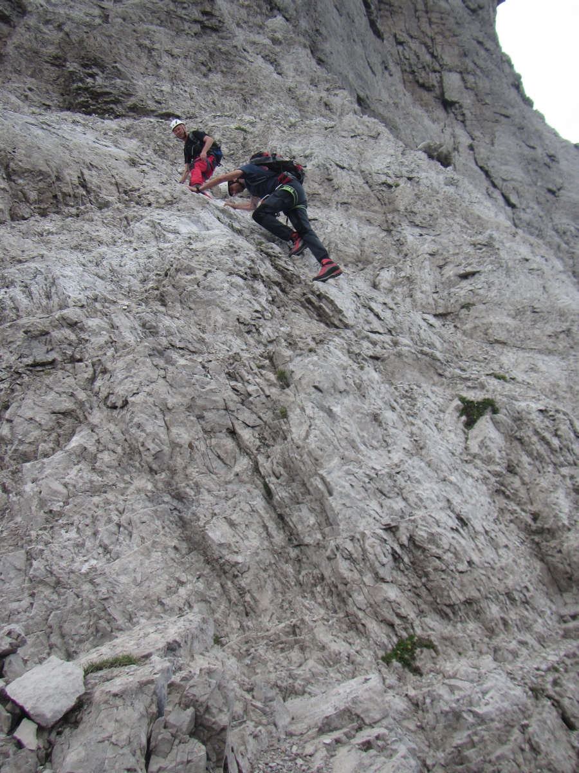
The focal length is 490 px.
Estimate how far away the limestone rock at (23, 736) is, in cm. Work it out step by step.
Edge pixels: (26, 717), (26, 748)
True span ≈ 23.9 cm
Span in pixels = 748 - 717 = 31 px
Depth = focal length × true span / span in pixels = 490 × 23.9 / 31 = 377.8 cm
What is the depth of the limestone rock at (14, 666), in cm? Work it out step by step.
Edge pixels: (0, 677), (24, 663)
True span ≈ 26.1 cm
Span in pixels = √((24 - 0)² + (677 - 663)²) = 28 px
Depth = focal length × true span / span in pixels = 490 × 26.1 / 28 = 456.8 cm
